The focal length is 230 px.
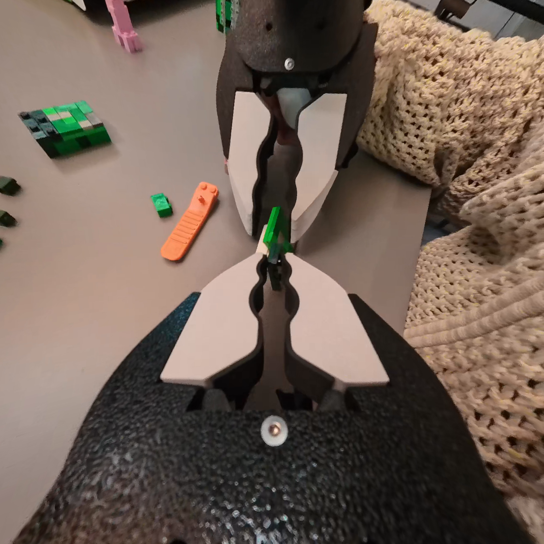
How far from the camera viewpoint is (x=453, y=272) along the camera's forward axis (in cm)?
16.7

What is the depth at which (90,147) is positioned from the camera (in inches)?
7.69

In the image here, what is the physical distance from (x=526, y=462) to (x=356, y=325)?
10.0 centimetres

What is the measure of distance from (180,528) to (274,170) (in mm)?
234

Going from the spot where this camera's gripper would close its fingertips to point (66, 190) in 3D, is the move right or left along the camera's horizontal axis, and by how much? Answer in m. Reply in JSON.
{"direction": "left", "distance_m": 0.158}

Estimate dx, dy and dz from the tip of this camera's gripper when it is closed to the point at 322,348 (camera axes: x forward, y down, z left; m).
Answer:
(-0.071, 0.033, -0.015)

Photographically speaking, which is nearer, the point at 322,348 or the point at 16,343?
the point at 322,348

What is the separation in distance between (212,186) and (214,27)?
310mm

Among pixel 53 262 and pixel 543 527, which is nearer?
pixel 543 527

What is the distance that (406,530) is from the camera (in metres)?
0.038

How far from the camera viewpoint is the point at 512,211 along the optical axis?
138 mm

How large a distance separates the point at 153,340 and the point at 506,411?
5.87 inches

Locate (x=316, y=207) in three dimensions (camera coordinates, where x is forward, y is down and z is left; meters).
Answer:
(0.154, -0.044, -0.030)

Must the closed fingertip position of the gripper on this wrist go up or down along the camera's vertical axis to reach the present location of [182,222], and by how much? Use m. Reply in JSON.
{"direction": "up", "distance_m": 0.029}

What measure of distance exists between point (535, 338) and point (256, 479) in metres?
0.129

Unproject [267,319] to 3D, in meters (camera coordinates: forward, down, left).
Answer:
(0.159, 0.033, 0.003)

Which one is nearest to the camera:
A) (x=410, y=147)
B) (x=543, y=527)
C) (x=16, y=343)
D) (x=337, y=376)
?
(x=337, y=376)

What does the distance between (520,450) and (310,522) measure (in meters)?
0.122

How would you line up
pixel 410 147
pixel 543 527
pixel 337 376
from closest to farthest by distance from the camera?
pixel 337 376
pixel 543 527
pixel 410 147

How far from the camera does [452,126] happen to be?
8.30 inches

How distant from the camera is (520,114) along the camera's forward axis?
0.197 metres

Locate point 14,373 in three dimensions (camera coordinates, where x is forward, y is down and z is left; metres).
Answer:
(0.122, 0.054, 0.137)

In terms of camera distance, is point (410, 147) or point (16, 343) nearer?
point (16, 343)

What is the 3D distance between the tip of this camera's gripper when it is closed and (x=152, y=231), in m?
0.098

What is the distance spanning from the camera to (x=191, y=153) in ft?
0.699

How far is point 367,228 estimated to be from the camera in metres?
0.212

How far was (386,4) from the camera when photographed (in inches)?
7.03
